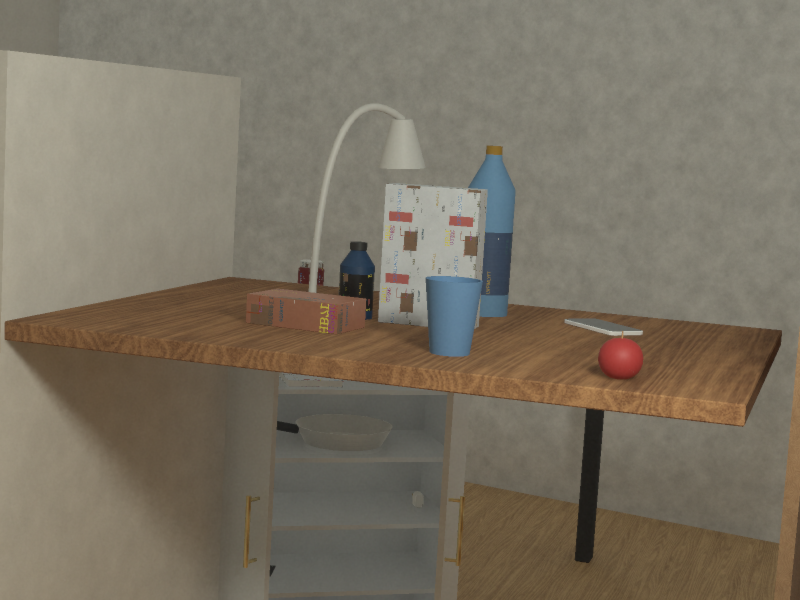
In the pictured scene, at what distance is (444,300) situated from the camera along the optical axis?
212.8cm

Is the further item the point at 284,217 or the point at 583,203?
the point at 284,217

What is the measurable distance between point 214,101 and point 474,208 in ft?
2.38

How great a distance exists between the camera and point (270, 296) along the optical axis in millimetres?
2339

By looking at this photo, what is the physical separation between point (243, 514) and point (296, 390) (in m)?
0.36

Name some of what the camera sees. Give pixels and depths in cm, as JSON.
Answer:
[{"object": "bottle", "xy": [358, 275], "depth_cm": 246.9}, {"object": "phone", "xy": [603, 327], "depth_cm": 250.6}]

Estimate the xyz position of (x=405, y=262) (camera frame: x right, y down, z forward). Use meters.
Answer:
(0.009, -0.064, 2.441)

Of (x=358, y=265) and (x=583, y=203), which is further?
(x=583, y=203)

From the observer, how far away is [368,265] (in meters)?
2.48

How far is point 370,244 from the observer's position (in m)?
5.36

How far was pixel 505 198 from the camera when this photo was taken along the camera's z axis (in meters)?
2.60

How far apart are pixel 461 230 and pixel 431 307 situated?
298mm

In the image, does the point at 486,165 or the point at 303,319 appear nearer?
the point at 303,319

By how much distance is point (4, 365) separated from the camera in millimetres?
2242

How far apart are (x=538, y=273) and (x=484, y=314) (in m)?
2.43

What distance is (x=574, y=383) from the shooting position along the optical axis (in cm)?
197.6

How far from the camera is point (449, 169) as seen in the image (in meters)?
5.17

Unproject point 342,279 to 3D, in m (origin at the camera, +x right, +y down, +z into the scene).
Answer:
(-0.100, -0.036, 2.482)
